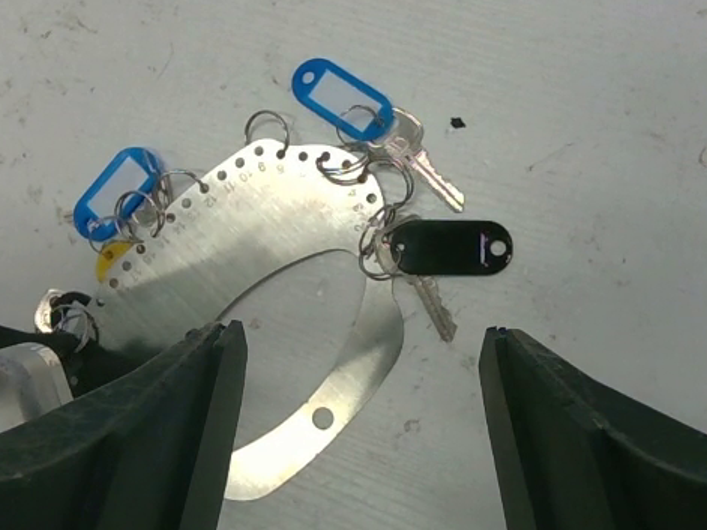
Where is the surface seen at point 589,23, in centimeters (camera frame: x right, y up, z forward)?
(9.7, 9.9, 26.2)

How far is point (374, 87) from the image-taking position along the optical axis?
0.277 m

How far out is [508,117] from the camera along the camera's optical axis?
0.265 metres

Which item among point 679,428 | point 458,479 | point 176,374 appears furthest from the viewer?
point 458,479

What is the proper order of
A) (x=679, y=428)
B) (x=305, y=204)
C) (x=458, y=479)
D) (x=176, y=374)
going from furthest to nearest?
(x=305, y=204)
(x=458, y=479)
(x=176, y=374)
(x=679, y=428)

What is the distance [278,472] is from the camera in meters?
0.272

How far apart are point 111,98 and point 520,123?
0.605 ft

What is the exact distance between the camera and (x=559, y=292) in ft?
0.838

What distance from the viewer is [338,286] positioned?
273 mm

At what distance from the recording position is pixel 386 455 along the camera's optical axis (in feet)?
0.864

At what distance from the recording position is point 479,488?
0.255 metres

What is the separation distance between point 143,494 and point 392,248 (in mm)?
190

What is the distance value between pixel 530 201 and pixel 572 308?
0.149ft

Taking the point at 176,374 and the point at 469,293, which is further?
the point at 469,293

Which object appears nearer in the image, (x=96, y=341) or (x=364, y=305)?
(x=364, y=305)

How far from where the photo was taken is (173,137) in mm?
294

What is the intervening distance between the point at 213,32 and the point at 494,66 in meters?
0.127

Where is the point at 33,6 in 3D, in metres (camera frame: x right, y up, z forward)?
(-0.154, 0.124, 0.314)

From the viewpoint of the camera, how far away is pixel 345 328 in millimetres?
271

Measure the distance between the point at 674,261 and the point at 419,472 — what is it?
0.130 m

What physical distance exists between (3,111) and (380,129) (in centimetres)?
18.3

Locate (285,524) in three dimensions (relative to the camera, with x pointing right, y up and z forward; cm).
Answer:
(-2.7, -10.6, 26.9)
